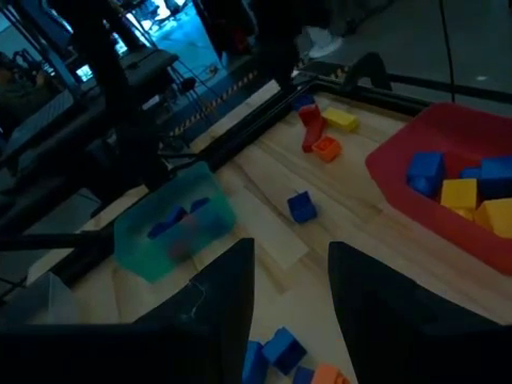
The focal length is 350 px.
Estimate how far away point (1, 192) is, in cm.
98.1
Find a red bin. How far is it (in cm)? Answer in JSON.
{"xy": [474, 134], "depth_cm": 38.9}
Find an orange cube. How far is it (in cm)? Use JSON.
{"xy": [326, 147], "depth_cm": 52.8}
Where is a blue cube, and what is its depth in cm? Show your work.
Position in the image: (284, 351)
Endpoints: (271, 339), (297, 365)
Size in the image = √((297 - 271)² + (365 - 339)²) = 37 px
Actual size ≈ 3.6 cm
Distance from the camera = focal length · actual size / size in the image = 350 · 3.6 / 37 = 34.1 cm
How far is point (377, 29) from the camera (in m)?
2.78
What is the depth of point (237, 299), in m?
0.07
